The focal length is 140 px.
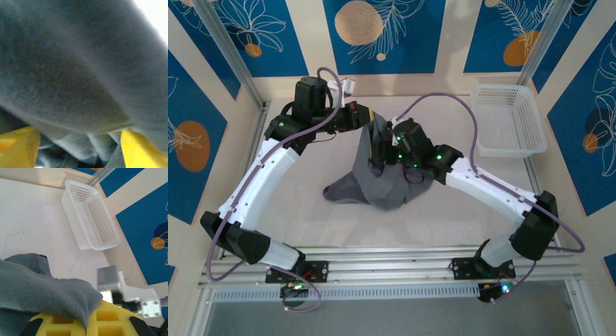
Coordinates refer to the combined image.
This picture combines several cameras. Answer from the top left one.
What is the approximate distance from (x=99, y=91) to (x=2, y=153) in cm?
5.2

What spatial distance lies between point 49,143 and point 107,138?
0.044 m

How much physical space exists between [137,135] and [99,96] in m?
0.033

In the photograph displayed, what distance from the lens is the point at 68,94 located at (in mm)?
65

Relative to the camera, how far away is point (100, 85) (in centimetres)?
6.6

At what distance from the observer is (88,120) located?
0.075 metres

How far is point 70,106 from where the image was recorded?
68mm

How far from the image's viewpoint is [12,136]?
7.3cm

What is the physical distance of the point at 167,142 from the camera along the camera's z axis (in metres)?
0.071

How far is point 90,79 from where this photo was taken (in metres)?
0.064

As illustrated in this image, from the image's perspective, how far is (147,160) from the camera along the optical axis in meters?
0.061

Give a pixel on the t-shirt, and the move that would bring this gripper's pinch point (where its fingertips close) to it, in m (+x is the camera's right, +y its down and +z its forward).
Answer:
(72, 70), offset (-0.003, -0.040, -0.034)

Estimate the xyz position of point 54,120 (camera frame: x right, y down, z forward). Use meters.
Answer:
(-0.015, 0.019, 0.069)

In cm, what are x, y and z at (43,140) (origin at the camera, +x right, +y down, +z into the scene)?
(-2.9, 4.1, 9.7)

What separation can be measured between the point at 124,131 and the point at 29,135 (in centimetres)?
5.9
